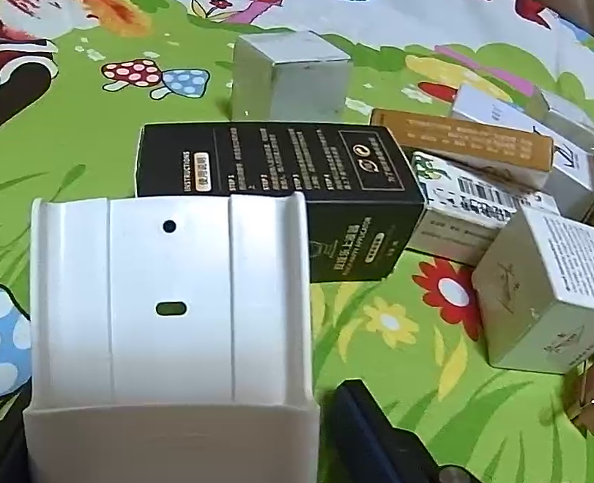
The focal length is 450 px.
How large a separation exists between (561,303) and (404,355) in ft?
0.176

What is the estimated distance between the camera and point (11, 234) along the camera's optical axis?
14.0 cm

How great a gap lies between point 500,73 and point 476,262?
0.849ft

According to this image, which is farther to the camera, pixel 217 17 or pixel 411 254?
pixel 217 17

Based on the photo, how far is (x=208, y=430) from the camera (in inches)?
3.03

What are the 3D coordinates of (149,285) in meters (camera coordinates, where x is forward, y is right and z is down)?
(0.086, -0.029, 0.009)

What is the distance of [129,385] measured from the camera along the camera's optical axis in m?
0.081

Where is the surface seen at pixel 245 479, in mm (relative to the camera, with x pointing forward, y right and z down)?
(78, -8, 46)

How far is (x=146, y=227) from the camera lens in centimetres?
8.9

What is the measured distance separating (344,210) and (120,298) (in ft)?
0.221

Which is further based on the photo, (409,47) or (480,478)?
(409,47)

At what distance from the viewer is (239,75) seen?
0.186m

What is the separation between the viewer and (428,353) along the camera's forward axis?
0.143 metres

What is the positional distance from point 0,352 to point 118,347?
61 mm

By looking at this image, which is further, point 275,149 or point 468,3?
point 468,3

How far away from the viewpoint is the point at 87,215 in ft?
0.282

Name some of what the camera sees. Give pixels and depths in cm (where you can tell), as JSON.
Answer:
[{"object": "white plastic bin", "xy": [170, 342], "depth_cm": 8.5}, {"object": "black box", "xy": [276, 189]}, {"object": "pale cube", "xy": [288, 79], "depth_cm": 17.0}]

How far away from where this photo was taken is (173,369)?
0.275 feet
